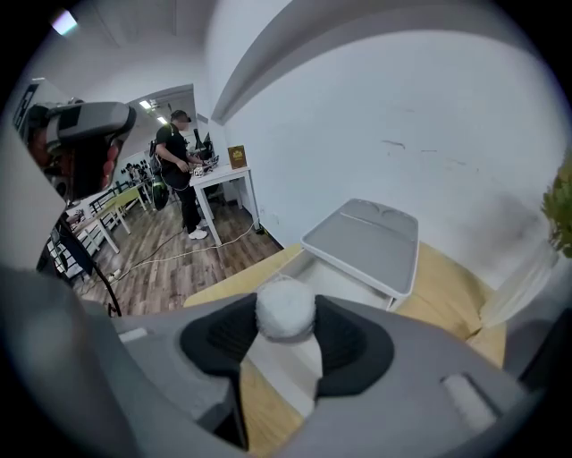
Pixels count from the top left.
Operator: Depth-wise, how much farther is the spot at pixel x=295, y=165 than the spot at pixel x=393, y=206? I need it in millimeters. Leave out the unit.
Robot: 356
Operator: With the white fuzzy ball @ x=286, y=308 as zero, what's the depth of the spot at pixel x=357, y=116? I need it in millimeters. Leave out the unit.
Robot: 261
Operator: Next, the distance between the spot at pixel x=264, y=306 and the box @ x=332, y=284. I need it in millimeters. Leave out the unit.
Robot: 200
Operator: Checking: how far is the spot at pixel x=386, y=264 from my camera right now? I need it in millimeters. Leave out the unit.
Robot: 187
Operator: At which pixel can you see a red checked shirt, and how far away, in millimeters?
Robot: red checked shirt not found
